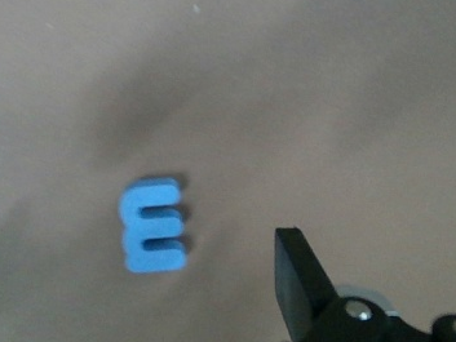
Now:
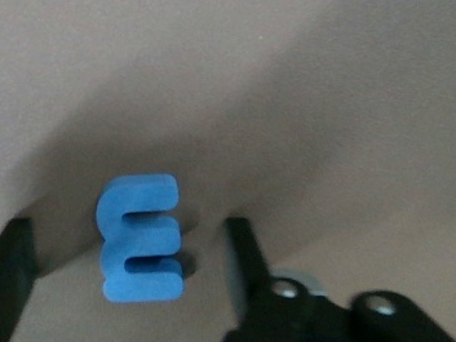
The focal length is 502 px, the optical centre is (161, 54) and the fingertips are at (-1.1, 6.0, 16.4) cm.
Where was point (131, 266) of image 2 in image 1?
[146, 246]
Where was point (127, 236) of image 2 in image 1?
[142, 224]
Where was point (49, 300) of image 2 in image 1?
[84, 273]
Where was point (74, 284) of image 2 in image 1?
[103, 260]
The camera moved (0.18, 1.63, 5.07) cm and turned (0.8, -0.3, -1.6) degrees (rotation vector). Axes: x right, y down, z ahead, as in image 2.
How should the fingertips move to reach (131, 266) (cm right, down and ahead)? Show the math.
In image 1: (146, 246)
Lens distortion: small
Without the rotation = (146, 246) rotated by (-0.8, 0.3, 1.6) degrees = (143, 254)
Shift in x = 143 - 131 = 12 px
Pixels from centre = 143 - 161 = -18 px
Depth = (focal length * move right - pixels from centre * move ahead) / shift = (502 * 0.18 - (-18) * 5.07) / 12 = (90.36 - (-91.26)) / 12 = 181.62 / 12 = 15.1 cm
Right of the camera = (x - centre x) * depth / focal length = (131 - 161) * 15.1 / 502 = -0.9 cm
Down from the camera = (y - centre y) * depth / focal length = (266 - 54) * 15.1 / 502 = 6.4 cm
From the fingertips = (right, down, depth) - fingertips = (-0.9, 6.4, 15.1) - (-1.1, 6.0, 16.4) = (0.2, 0.4, -1.3) cm
Is that point where the fingertips would close? yes
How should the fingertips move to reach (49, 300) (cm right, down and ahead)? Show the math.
In image 1: (84, 273)
Lens distortion: small
Without the rotation = (84, 273) rotated by (-0.8, 0.3, 1.6) degrees = (80, 279)
Shift in x = 80 - 49 = 31 px
Pixels from centre = 80 - 161 = -81 px
Depth = (focal length * move right - pixels from centre * move ahead) / shift = (502 * 0.18 - (-81) * 5.07) / 31 = (90.36 - (-410.67)) / 31 = 501.03 / 31 = 16.2 cm
Right of the camera = (x - centre x) * depth / focal length = (49 - 161) * 16.2 / 502 = -3.6 cm
Down from the camera = (y - centre y) * depth / focal length = (300 - 54) * 16.2 / 502 = 7.9 cm
From the fingertips = (right, down, depth) - fingertips = (-3.6, 7.9, 16.2) - (-1.1, 6.0, 16.4) = (-2.5, 1.9, -0.2) cm
Is that point where the fingertips would close? no
